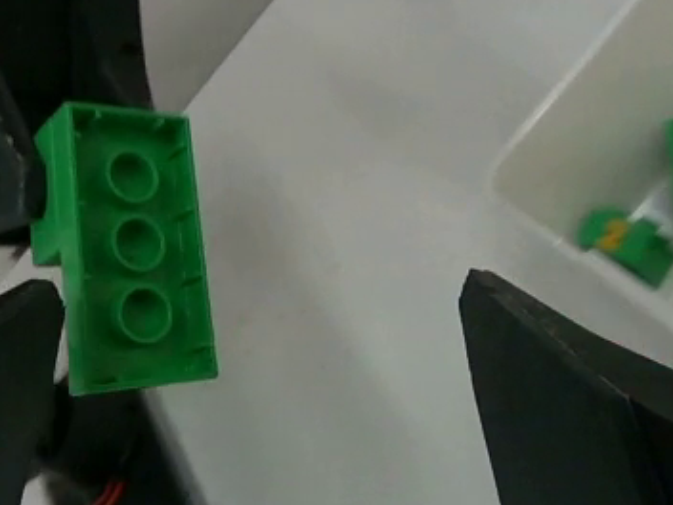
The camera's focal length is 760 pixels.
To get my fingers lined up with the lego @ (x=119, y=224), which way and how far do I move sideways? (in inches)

Left by 1.2 in.

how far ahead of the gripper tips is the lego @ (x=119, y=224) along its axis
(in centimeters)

About 2.0 cm.

